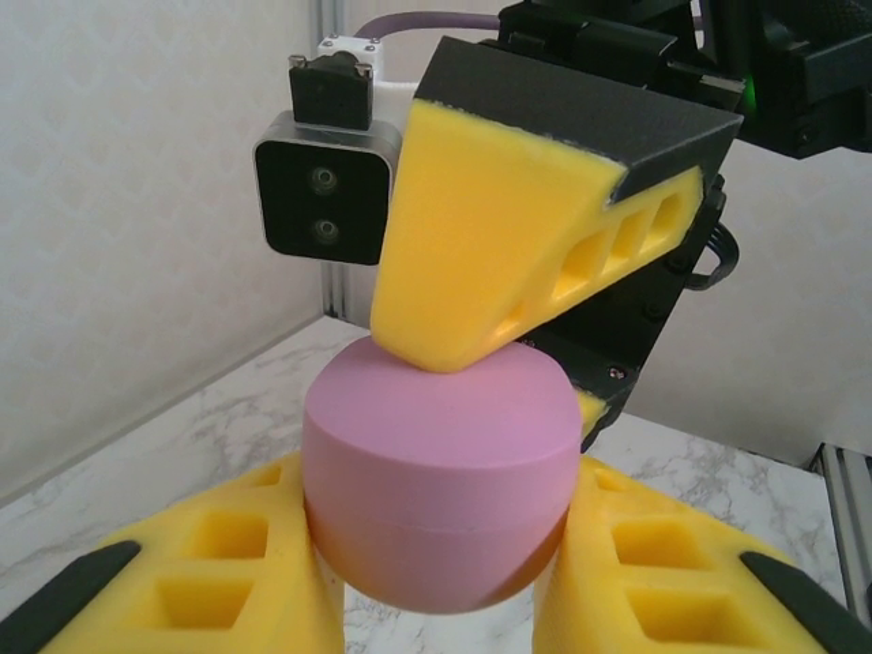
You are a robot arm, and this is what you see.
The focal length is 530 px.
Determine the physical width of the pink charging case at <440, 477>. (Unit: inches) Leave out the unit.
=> 1.4
